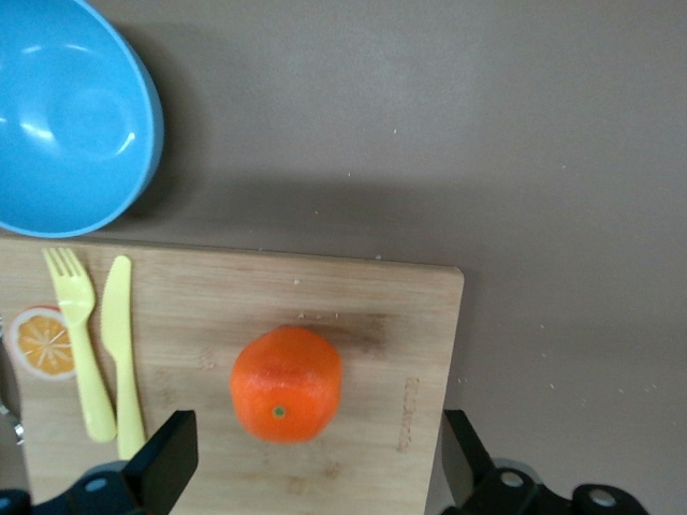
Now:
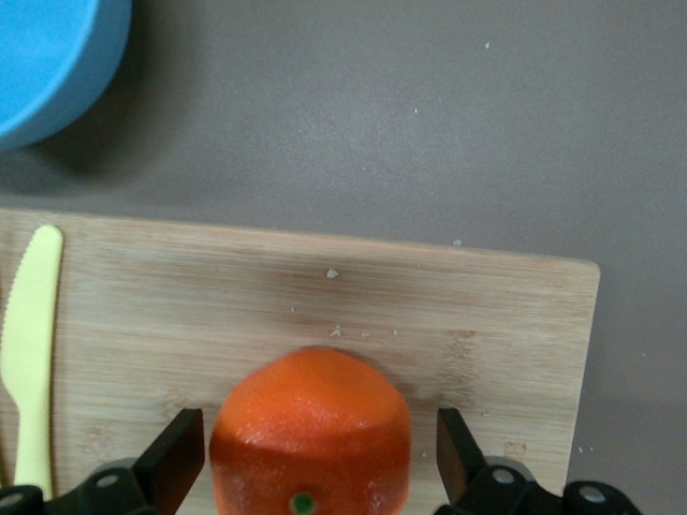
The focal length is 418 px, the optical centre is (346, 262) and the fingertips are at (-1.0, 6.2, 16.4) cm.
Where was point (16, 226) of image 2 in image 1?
[102, 256]
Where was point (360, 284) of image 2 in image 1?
[314, 288]
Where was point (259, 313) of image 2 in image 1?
[254, 305]
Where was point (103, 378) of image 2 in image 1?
[162, 343]
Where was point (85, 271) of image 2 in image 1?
[146, 282]
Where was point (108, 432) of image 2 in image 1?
[168, 373]
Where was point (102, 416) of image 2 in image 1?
[163, 365]
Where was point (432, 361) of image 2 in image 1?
[360, 331]
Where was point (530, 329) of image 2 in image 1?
[420, 313]
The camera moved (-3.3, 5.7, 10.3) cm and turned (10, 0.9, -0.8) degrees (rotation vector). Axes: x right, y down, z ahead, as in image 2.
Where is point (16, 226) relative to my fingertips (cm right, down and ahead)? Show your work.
In image 1: (102, 256)
Lens distortion: small
Without the rotation = (102, 256) rotated by (-10, -0.9, 0.8) degrees = (90, 326)
Parallax in y = 326 - 226 = 100 px
Pixels from centre = 326 - 262 = 64 px
Depth = (focal length * move down - pixels from centre * move ahead) / parallax = (418 * 5.7 - 64 * 10.3) / 100 = (2382.6 - 659.2) / 100 = 1723.4 / 100 = 17.2 cm
Right of the camera: about -13.8 cm
Down from the camera: about -1.5 cm
From the fingertips = (right, down, depth) - fingertips = (-13.8, -1.5, 17.2) - (-1.0, 6.2, 16.4) = (-12.8, -7.7, 0.8) cm
Between the fingers? no
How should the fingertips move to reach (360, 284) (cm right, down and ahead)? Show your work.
In image 1: (314, 288)
Lens distortion: small
Without the rotation = (314, 288) rotated by (-10, -0.9, 0.8) degrees = (306, 362)
Parallax in y = 362 - 284 = 78 px
Pixels from centre = 362 - 262 = 100 px
Depth = (focal length * move down - pixels from centre * move ahead) / parallax = (418 * 5.7 - 100 * 10.3) / 78 = (2382.6 - 1030) / 78 = 1352.6 / 78 = 17.3 cm
Right of the camera = (x - centre x) * depth / focal length = (360 - 346) * 17.3 / 418 = 0.6 cm
Down from the camera = (y - centre y) * depth / focal length = (284 - 262) * 17.3 / 418 = 0.9 cm
From the fingertips = (right, down, depth) - fingertips = (0.6, 0.9, 17.3) - (-1.0, 6.2, 16.4) = (1.6, -5.3, 0.9) cm
Between the fingers? no
